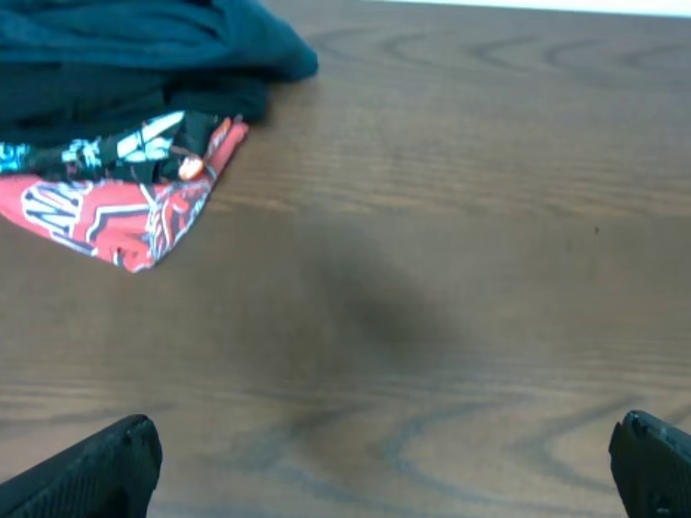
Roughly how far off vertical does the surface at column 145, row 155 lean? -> around 55°
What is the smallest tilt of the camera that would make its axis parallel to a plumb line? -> around 31°
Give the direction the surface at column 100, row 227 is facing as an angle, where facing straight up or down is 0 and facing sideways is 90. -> around 28°
